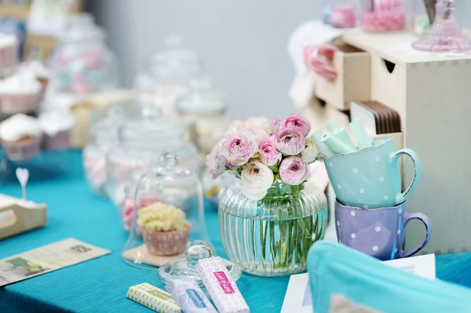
Does the flower bouquet seen at 268,194 stretch wider than 0.3 feet? True or false?
Answer:
true
Does the glass jar with lid seen at 144,152 have a width larger than 0.28 feet? True or false?
Answer:
true
